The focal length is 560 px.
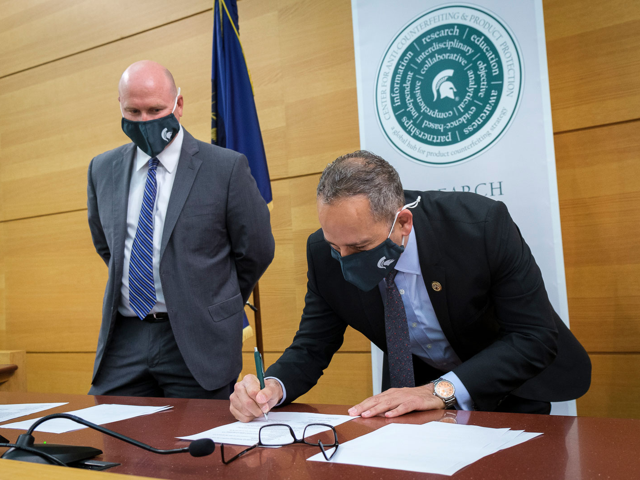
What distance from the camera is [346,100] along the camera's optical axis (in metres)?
2.84

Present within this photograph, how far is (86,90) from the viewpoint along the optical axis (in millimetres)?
3698

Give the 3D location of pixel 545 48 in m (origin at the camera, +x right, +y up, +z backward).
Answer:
(0.83, 0.70, -2.04)

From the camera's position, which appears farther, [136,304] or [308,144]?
[308,144]

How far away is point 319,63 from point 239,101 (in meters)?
0.53

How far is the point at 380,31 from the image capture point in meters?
2.38

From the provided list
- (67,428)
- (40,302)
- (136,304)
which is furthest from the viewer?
(40,302)

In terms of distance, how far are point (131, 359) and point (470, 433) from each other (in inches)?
47.9

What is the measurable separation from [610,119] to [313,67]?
1454 mm

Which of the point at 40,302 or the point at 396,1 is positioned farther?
the point at 40,302

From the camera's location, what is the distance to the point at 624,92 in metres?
2.21

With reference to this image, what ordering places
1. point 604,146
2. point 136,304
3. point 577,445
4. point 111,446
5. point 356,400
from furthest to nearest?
point 356,400, point 604,146, point 136,304, point 111,446, point 577,445

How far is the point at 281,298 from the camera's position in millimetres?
3041

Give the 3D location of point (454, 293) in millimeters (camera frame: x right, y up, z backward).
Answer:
(359, -141, -1481)

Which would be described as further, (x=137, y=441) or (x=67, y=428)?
(x=67, y=428)

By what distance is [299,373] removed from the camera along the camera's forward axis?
1466 mm

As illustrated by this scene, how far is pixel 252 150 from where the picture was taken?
265cm

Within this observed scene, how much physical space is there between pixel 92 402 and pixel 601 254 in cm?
195

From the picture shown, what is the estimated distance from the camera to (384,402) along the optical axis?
1.18 meters

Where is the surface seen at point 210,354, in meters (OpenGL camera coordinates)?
(-0.36, -0.37, -1.82)

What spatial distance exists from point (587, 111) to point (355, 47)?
39.5 inches

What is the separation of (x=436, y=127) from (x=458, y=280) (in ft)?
3.22

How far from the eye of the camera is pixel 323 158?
9.57 feet
